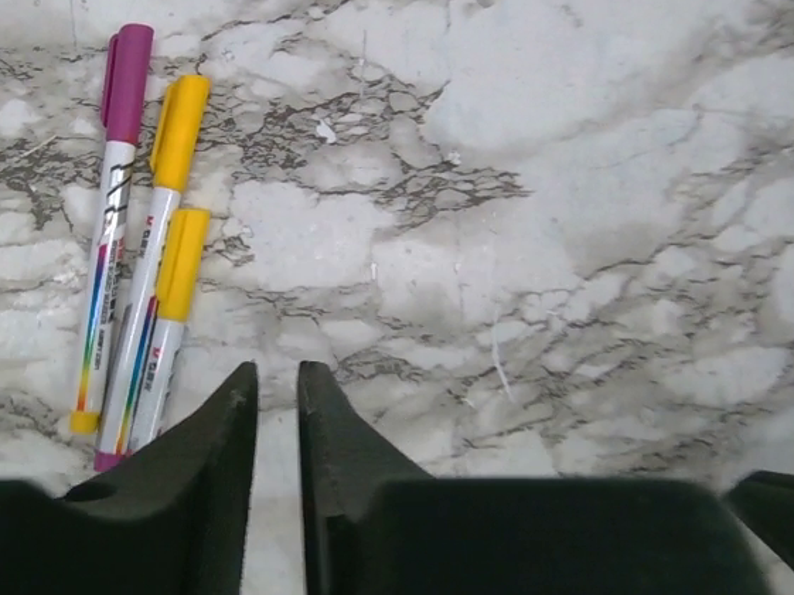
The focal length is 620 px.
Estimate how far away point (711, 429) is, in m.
0.28
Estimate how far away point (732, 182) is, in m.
0.29
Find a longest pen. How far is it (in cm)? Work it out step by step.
Position in the image: (129, 48)
Edge pixels: (82, 432), (132, 24)
Apparent size = sqrt((132 - 82)**2 + (432 - 24)**2) = 411 px
Physical size ~ 14.0 cm
Depth = focal length * physical size / apparent size = 620 * 14.0 / 411 = 21.1 cm
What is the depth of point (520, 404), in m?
0.26
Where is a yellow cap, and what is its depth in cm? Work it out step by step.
Position in the image: (184, 102)
Edge pixels: (163, 186), (191, 76)
Apparent size = sqrt((191 - 163)**2 + (186 - 76)**2) = 114 px
Physical size ~ 4.0 cm
Depth = focal length * physical size / apparent size = 620 * 4.0 / 114 = 21.8 cm
